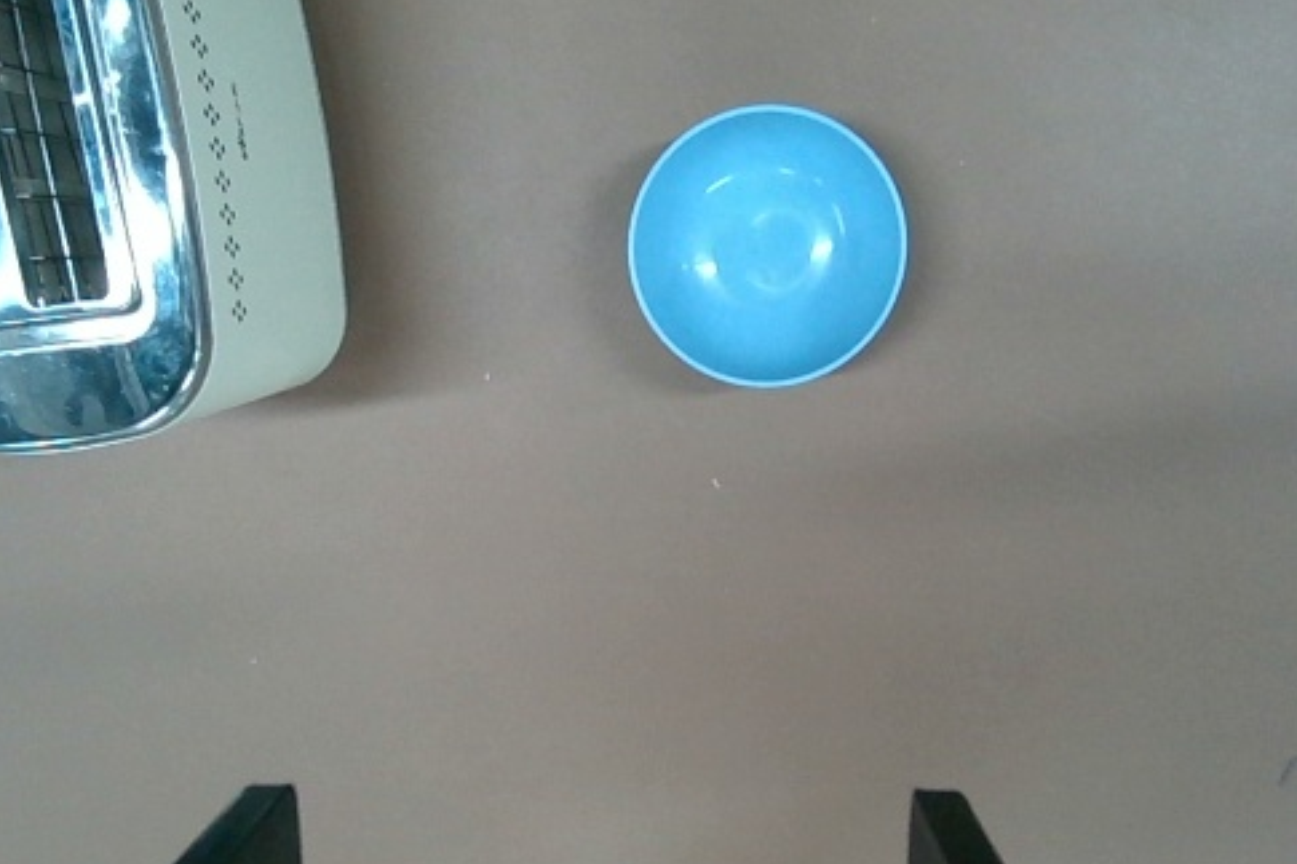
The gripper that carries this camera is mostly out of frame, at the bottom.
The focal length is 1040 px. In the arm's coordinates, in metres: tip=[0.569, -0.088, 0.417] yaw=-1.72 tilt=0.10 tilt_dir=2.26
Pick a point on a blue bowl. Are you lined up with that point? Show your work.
Blue bowl: at (771, 215)
Going straight down, the gripper lands at: (699, 450)
Error right in the picture ~ 0.041 m
Error up in the picture ~ 0.126 m
Picture right, in the arm's axes = (cos(yaw), sin(yaw)) = (cos(-1.72), sin(-1.72)) = (-0.149, -0.989)
Picture up, in the arm's axes = (-sin(yaw), cos(yaw)) = (0.989, -0.149)
Move = error right * picture right + error up * picture up = 0.041 * (-0.149, -0.989) + 0.126 * (0.989, -0.149) = (0.119, -0.059) m
Target = tip + move = (0.569, -0.088) + (0.119, -0.059) = (0.688, -0.147) m
Length of the move = sqrt(0.119**2 + (-0.059)**2) = 0.133 m
Lined up (within 0.02 m)? 0.133 >= 0.02, so no
